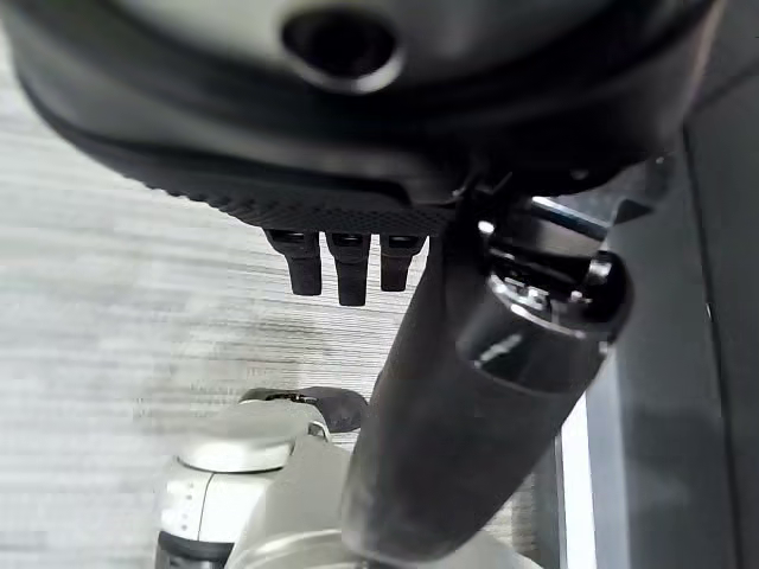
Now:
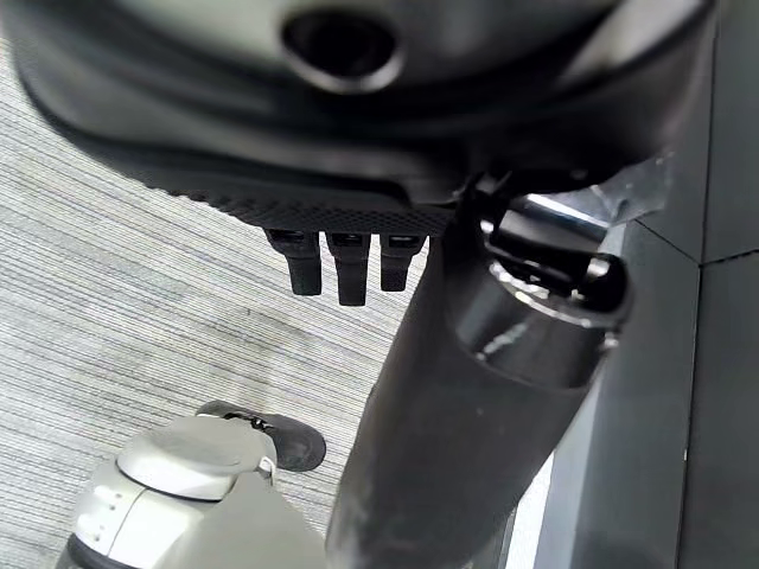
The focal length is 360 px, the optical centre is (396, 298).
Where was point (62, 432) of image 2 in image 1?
[122, 457]
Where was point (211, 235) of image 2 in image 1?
[192, 239]
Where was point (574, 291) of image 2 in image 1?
on the gripper
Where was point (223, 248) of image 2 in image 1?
[208, 249]
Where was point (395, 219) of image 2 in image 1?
on the gripper
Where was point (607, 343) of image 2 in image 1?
on the gripper
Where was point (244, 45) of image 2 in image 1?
on the gripper
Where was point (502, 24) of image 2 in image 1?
on the gripper
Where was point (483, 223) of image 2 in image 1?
on the gripper
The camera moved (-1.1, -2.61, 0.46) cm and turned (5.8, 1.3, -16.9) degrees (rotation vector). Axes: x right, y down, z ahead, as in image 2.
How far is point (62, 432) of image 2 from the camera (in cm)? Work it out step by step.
In image 1: (122, 457)
Lens distortion: small
Corrected for the turn = (122, 457) rotated by (-5.8, -1.3, 16.9) degrees = (55, 411)
Shift in y = 411 − 432 = -21 px
Pixels from centre = 411 − 298 = 113 px
Depth = (focal length × move down − pixels from centre × move ahead) ÷ shift = (360 × (-2.61) − 113 × 0.46) ÷ (-21) = (-939.6 − 51.98) ÷ (-21) = -991.58 ÷ (-21) = 47.2 cm
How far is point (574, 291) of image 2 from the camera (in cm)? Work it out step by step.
In image 1: it moves with the camera, so can't triangulate
Estimated depth ≈ 7.1 cm
